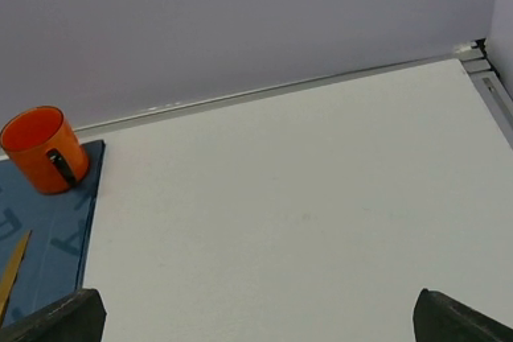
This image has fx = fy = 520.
Input: To set a cup down right next to the cup, which side of the image should it go on, left or right?
Output: left
Input: If this picture were projected onto a translucent screen, which side would the cup be on for someone watching from behind it: left or right?
Output: right
